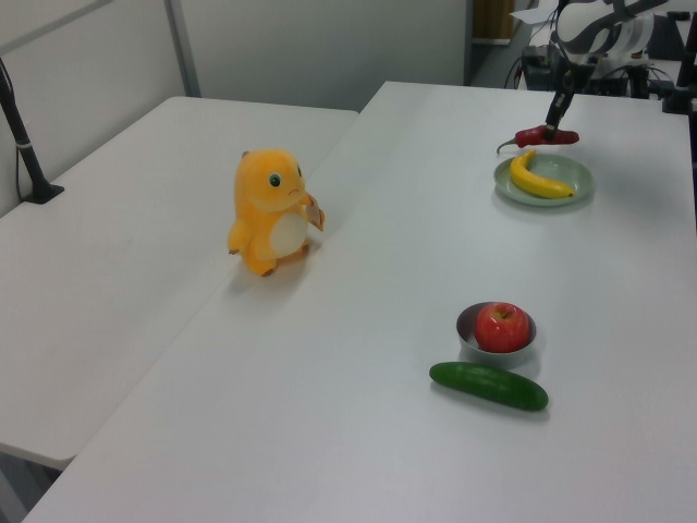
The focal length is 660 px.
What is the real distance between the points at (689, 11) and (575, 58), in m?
0.291
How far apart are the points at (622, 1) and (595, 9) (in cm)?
5.7
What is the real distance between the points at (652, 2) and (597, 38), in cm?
13.6
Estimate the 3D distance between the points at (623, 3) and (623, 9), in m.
0.009
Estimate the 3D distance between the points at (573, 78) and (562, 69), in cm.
3.0
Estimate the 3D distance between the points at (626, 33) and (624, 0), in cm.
11.7
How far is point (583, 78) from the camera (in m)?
1.361
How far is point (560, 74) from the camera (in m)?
1.374
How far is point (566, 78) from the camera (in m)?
1.367
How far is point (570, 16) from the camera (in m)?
1.189
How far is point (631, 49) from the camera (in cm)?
122.8
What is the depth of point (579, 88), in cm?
137.5
